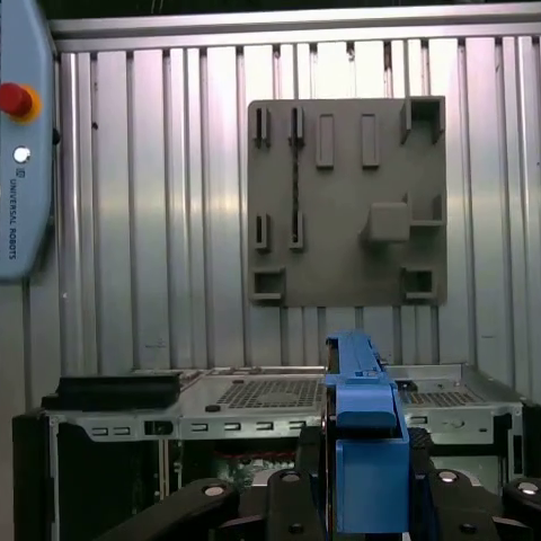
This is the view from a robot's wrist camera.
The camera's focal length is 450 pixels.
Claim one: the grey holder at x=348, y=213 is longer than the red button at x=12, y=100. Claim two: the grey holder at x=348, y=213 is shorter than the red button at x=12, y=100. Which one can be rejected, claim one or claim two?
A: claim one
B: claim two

B

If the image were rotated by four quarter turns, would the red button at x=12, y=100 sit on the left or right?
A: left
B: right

A

